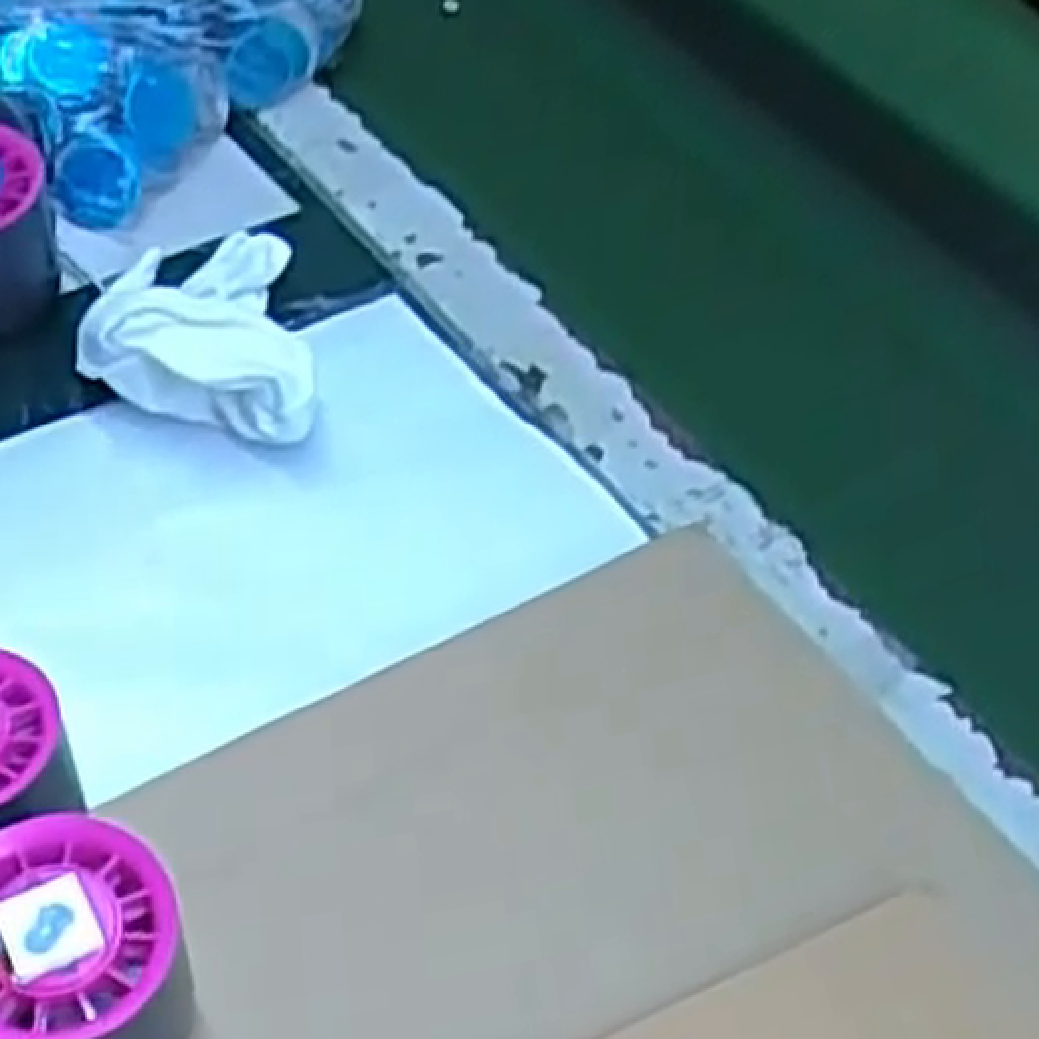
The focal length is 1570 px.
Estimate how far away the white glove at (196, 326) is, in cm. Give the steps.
Endpoints: (75, 354), (312, 354)
Real size ≈ 8.2 cm
Size in the image = 312 − 75 = 237 px
Depth = focal length × real size / size in the image = 1570 × 8.2 / 237 = 54.3 cm
